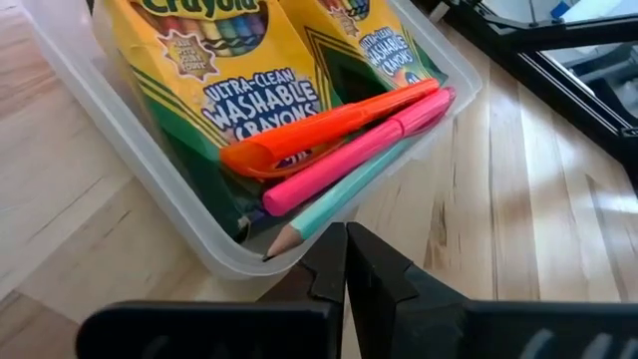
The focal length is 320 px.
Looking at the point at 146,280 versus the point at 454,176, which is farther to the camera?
the point at 454,176

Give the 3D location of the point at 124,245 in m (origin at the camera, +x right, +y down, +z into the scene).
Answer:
(-0.067, 0.022, 0.110)

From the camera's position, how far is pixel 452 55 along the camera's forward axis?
0.31 metres

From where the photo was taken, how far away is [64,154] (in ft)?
0.38

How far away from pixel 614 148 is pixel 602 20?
162 millimetres

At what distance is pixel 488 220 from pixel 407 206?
69 mm

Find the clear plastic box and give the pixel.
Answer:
(188, 217)

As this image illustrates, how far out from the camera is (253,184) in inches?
5.13

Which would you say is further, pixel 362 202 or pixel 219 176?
pixel 362 202

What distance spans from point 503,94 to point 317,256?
0.34 m

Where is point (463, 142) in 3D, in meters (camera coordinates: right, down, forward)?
(0.108, -0.031, 0.244)

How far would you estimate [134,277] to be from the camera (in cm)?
10.6

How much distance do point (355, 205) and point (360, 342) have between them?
0.08m

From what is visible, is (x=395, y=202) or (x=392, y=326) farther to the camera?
(x=395, y=202)

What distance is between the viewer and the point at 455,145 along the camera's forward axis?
237mm

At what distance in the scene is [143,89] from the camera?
0.12 metres

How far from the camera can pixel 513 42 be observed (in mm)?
352

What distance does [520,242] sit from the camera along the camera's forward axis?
0.21 m

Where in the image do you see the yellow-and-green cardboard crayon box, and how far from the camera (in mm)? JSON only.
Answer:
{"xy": [233, 95], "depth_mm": 140}
